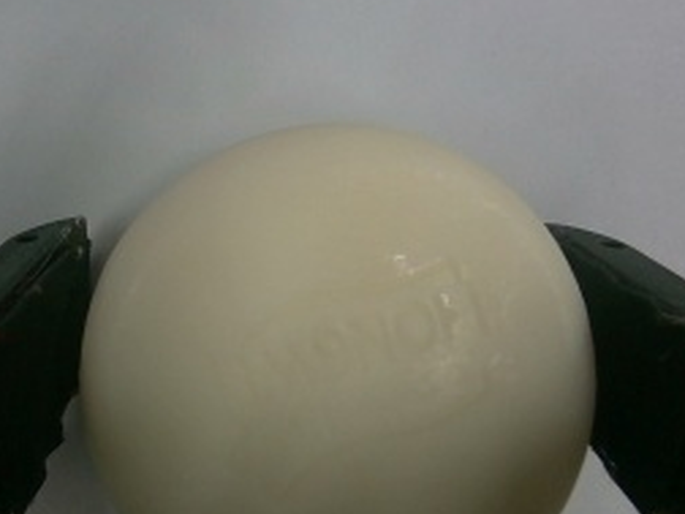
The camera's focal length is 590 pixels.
- Tell me whether the cream ball at pixel 338,349 is closer to the camera than the point at 243,72.
= yes
- Could you estimate how far the point at 474,477 is from the camera (inches)?
= 2.8
- Camera-to-point at 395,414 range (inches)?
= 2.7
- I'd like to know the distance between the point at 343,4 and the cream ball at pixel 338,349. Report lengths in inches.
= 3.0
- From where this photo was taken, how far away is the point at 343,4 (inches)?
= 4.5
- Estimate the real-world distance between the point at 395,414 and the point at 474,477. Report lengths in inches.
= 0.5
- Depth of the point at 202,199 from the viewer (inches)?
= 2.8
